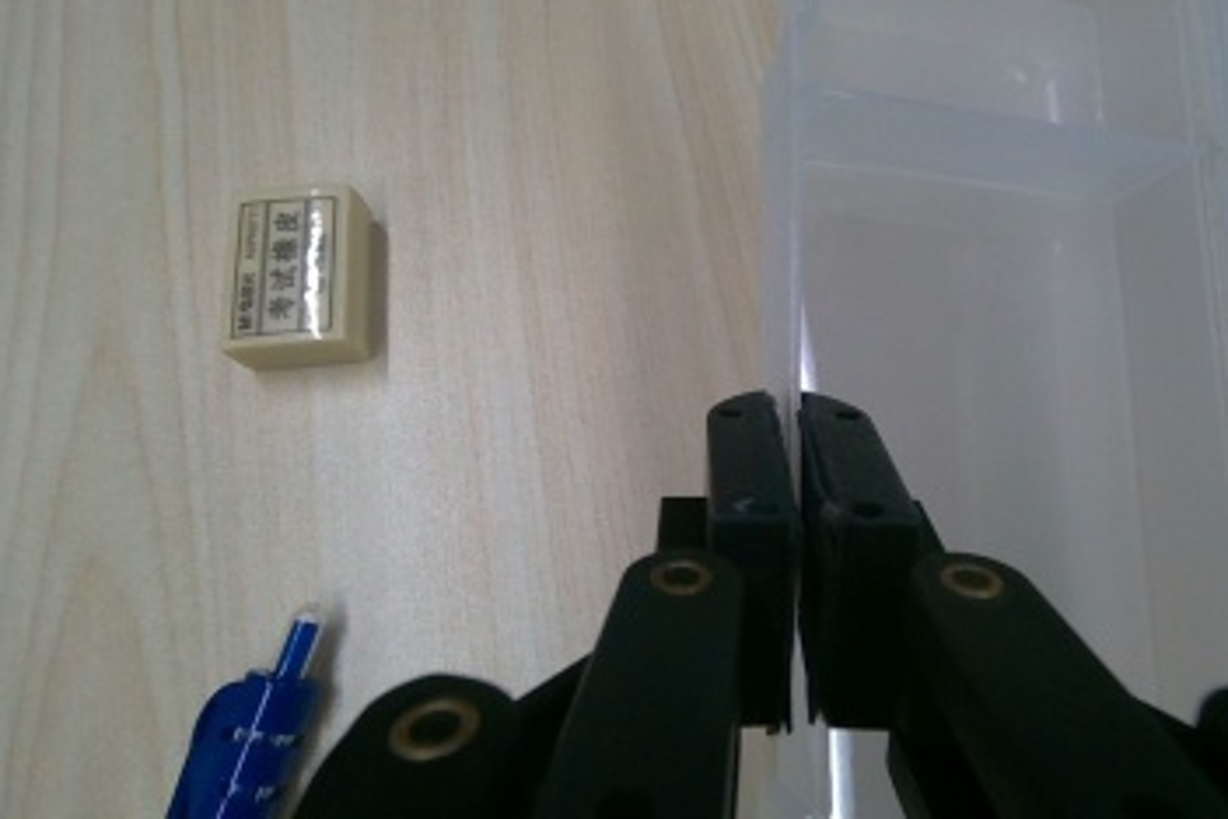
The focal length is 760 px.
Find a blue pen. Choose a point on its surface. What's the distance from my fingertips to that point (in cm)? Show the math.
Where the fingertips would meet: at (766, 443), depth ≈ 11.2 cm
Blue pen: at (257, 712), depth ≈ 12.0 cm
Ahead = object depth - fingertip depth = 12.0 - 11.2 = 0.8 cm
Right of the fingertips ≈ -8.0 cm
Down from the fingertips ≈ 4.3 cm
Straight-line distance = sqrt(ahead^2 + right^2 + down^2) = sqrt(0.8^2 + (-8.0)^2 + 4.3^2) = 9.1 cm
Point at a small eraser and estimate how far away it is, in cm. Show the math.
Position in the image: (295, 320)
Opposite edges: (297, 187), (297, 365)
Size in pixels = 365 - 187 = 178 px
True size ≈ 3.4 cm
Depth = focal length * true size / size in pixels = 760 * 3.4 / 178 = 14.5 cm
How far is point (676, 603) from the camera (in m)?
0.066
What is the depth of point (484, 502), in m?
0.142
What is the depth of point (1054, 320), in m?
0.166
